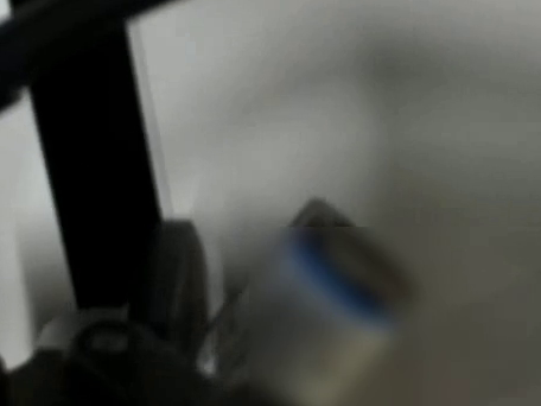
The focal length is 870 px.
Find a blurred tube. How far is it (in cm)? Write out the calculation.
Position in the image: (320, 315)
Endpoints: (251, 273), (374, 367)
Size in pixels = √((374 - 251)² + (367 - 273)²) = 155 px
True size ≈ 3.1 cm
Distance = focal length × true size / size in pixels = 870 × 3.1 / 155 = 17.4 cm
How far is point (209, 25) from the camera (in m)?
0.150
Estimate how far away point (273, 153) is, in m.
0.157
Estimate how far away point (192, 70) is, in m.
0.152
